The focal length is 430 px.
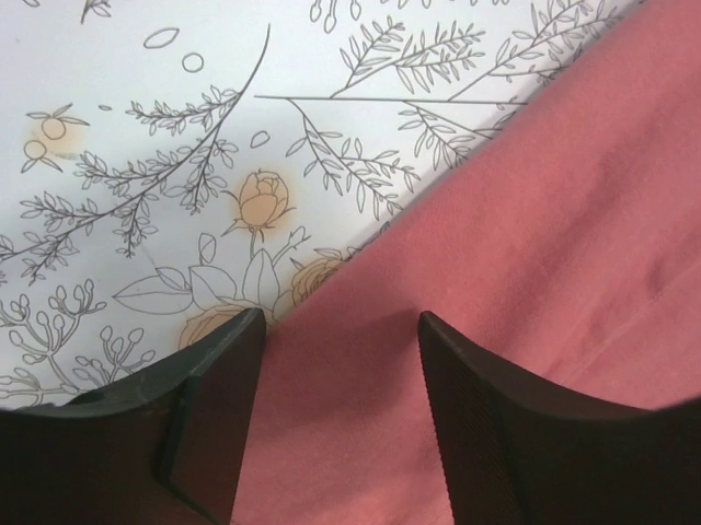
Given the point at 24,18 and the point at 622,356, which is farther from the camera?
the point at 622,356

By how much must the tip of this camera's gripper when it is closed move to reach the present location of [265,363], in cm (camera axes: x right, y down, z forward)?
(-2.6, 1.6, 0.2)

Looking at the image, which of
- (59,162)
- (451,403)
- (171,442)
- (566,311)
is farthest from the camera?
(566,311)

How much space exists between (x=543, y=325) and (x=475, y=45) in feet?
0.335

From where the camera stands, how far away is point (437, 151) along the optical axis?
148mm

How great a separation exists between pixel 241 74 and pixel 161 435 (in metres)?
0.110

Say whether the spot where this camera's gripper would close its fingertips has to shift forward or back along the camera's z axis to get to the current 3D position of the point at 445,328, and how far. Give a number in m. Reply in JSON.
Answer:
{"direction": "back", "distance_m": 0.024}

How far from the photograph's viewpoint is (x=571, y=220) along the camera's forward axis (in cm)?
15.1

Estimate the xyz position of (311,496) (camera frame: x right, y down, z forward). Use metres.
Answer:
(-0.012, 0.089, 0.165)

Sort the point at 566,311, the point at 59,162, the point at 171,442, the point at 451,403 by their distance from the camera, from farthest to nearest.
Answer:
the point at 566,311, the point at 59,162, the point at 451,403, the point at 171,442

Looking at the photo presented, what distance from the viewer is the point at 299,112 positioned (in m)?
0.140

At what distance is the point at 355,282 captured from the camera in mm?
148

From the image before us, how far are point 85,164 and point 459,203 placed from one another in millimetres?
122

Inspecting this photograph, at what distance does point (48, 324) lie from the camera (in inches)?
5.65

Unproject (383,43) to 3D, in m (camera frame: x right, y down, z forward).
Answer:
(0.014, -0.073, 0.139)

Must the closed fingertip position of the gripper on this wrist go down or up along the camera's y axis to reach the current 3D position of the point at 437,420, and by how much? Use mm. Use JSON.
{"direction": "down", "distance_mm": 27}

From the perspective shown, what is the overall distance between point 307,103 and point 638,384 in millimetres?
173

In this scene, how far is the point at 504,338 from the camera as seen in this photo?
0.520ft

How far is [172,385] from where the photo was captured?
0.081 meters

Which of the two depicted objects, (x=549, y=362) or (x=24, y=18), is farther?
(x=549, y=362)

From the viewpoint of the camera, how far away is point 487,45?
0.470 feet

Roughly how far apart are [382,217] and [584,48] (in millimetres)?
91

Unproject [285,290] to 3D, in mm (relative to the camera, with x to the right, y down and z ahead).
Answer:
(-20, 8, 151)

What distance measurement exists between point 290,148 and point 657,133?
0.126 metres

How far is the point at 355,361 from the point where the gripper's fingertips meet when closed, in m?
0.018

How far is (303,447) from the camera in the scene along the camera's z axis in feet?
0.534

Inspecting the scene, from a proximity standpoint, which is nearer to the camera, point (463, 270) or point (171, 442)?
point (171, 442)
